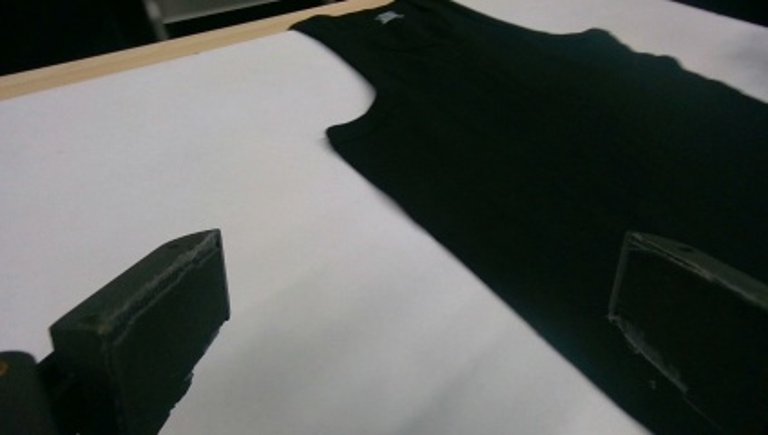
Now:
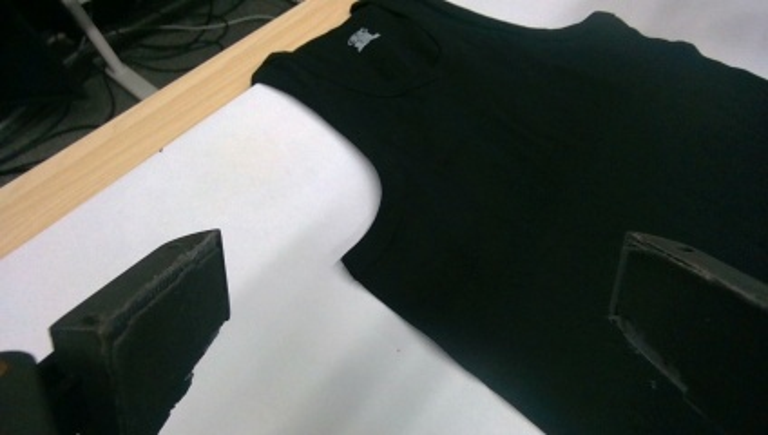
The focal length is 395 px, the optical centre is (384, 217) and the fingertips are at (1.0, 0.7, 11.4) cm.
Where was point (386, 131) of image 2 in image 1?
[391, 67]
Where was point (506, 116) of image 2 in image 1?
[498, 75]
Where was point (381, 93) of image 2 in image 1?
[394, 47]
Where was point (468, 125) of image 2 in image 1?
[463, 75]
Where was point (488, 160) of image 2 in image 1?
[475, 97]
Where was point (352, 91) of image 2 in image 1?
[370, 42]
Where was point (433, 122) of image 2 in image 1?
[433, 69]
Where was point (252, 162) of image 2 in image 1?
[271, 71]
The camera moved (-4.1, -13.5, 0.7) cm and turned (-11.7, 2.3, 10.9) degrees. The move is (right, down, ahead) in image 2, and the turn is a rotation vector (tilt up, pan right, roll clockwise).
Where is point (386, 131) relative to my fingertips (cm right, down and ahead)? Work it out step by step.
Same point in image 1: (391, 67)
Lens distortion: small
Without the rotation = (391, 67) rotated by (11.7, -2.3, -10.9) degrees = (335, -31)
Shift in y = -31 - 131 = -162 px
Pixels from centre = -31 - 217 = -248 px
Depth = (focal length * move down - pixels from centre * move ahead) / shift = (395 * (-13.5) - (-248) * 0.7) / (-162) = (-5332.5 - (-173.6)) / (-162) = -5158.9 / (-162) = 31.8 cm
Right of the camera = (x - centre x) * depth / focal length = (386 - 384) * 31.8 / 395 = 0.2 cm
Down from the camera = (y - centre y) * depth / focal length = (131 - 217) * 31.8 / 395 = -6.9 cm
Offset = (right, down, depth) - fingertips = (0.2, -6.9, 31.8) - (1.0, 0.7, 11.4) = (-0.8, -7.6, 20.4) cm
Would closing now pinch that exact spot? no
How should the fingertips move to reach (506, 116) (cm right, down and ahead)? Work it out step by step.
Same point in image 1: (498, 75)
Lens distortion: small
Without the rotation = (498, 75) rotated by (11.7, -2.3, -10.9) degrees = (453, -43)
Shift in y = -43 - 116 = -159 px
Pixels from centre = -43 - 217 = -260 px
Depth = (focal length * move down - pixels from centre * move ahead) / shift = (395 * (-13.5) - (-260) * 0.7) / (-159) = (-5332.5 - (-182)) / (-159) = -5150.5 / (-159) = 32.4 cm
Right of the camera = (x - centre x) * depth / focal length = (506 - 384) * 32.4 / 395 = 10.0 cm
Down from the camera = (y - centre y) * depth / focal length = (116 - 217) * 32.4 / 395 = -8.3 cm
Offset = (right, down, depth) - fingertips = (10.0, -8.3, 32.4) - (1.0, 0.7, 11.4) = (9.0, -9.0, 21.0) cm
Would closing now pinch that exact spot? no
